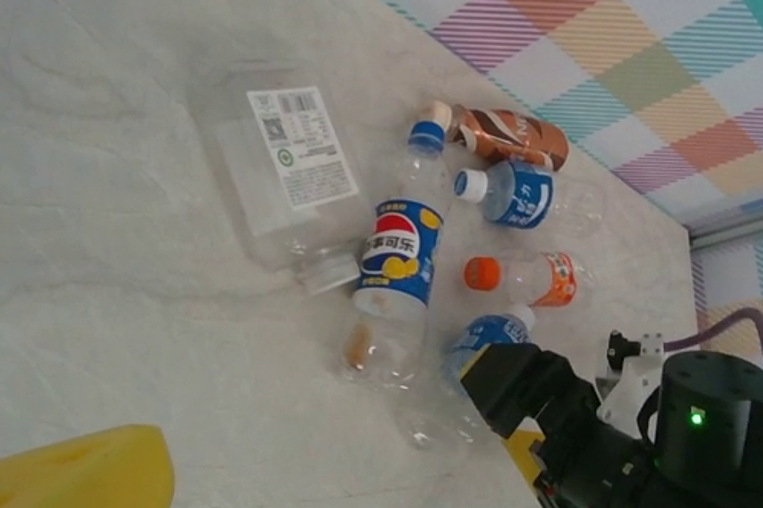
Operator: True or false: from the camera, it is false that the flat bottle located at (274, 202) is left of the Pepsi bottle located at (395, 250)?
1. true 2. false
Robot: 2
Operator: If a divider is placed between the flat bottle located at (274, 202) and the Pepsi bottle located at (395, 250), on which side of it in the image does the flat bottle located at (274, 202) end up, left or right?
1. right 2. left
Robot: 2
